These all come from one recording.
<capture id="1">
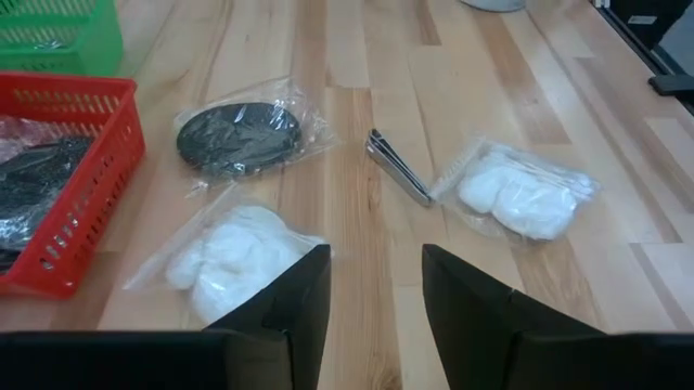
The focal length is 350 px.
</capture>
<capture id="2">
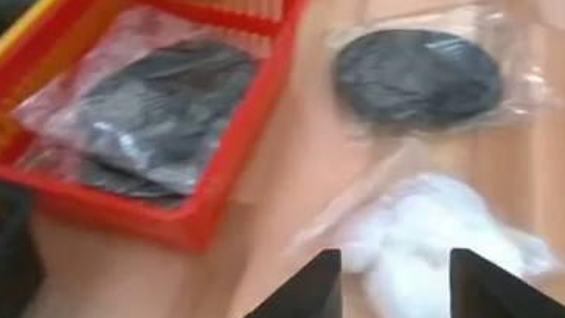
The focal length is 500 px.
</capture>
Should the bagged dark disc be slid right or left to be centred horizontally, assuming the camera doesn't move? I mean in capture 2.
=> left
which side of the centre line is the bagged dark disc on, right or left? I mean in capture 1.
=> left
